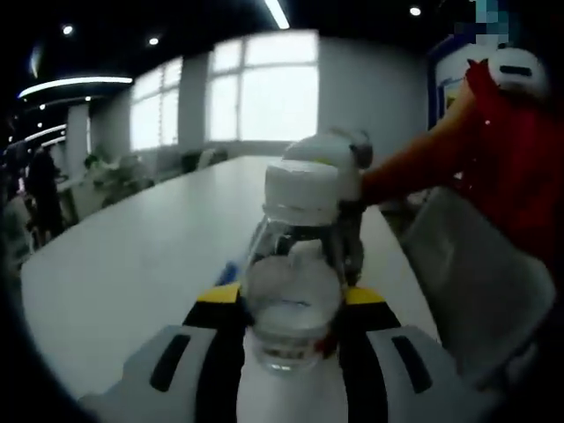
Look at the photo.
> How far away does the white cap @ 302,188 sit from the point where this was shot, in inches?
Roughly 2.6 in.
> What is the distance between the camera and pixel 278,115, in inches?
Close to 94.9 in.
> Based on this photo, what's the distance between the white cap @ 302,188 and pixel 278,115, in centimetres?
My estimate is 268.2 cm.
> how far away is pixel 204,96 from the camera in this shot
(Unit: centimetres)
Its depth is about 240.9 cm.
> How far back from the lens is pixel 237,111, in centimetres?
Close to 247.5 cm.
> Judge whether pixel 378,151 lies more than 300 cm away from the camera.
no
